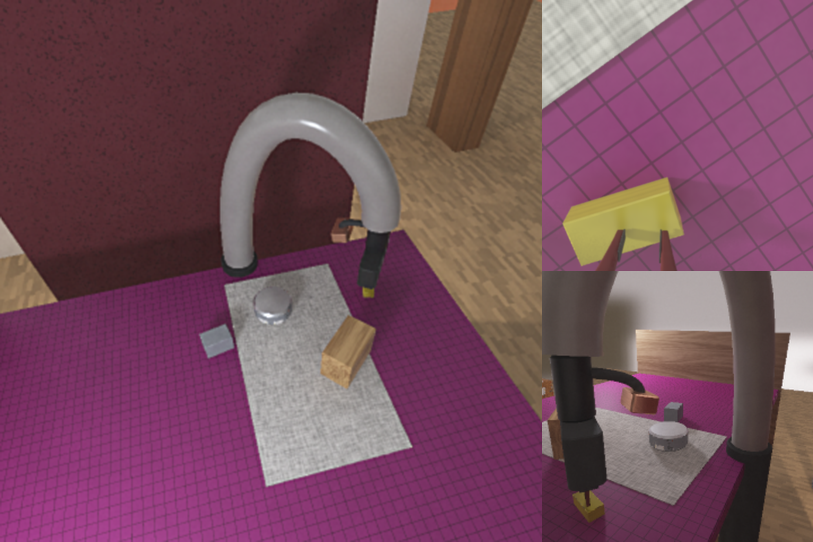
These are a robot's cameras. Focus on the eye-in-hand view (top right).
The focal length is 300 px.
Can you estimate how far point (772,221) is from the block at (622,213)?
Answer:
Approx. 7.8 cm.
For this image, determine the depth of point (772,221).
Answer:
Approx. 15.9 cm.
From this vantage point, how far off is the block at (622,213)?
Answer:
Approx. 13.1 cm.
